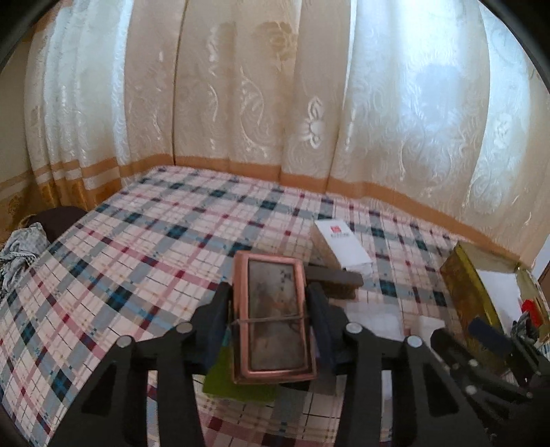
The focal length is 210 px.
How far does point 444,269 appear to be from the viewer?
219 millimetres

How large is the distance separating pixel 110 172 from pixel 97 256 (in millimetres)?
390

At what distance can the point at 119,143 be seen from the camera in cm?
34.8

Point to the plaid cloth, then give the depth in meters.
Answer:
(138, 248), 0.208 meters

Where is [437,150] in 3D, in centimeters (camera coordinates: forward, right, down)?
(25.0, 28.9, -14.5)

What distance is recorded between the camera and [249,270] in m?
0.112

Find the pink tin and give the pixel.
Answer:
(273, 318)

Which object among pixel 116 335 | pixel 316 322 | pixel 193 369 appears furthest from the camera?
pixel 116 335

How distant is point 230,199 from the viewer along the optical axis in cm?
31.4

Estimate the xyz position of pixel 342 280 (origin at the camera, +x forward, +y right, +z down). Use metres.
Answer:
(0.174, 0.064, 0.039)

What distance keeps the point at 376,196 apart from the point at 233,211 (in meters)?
0.262

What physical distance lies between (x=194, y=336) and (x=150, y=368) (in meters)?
0.024

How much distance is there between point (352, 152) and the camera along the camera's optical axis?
30.0 centimetres

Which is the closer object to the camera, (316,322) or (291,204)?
(316,322)

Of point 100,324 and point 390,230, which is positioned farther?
point 390,230

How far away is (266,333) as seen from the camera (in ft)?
0.305

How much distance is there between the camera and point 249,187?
352mm

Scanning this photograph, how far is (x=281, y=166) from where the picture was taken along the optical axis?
35.5 centimetres

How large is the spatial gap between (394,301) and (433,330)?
58 mm
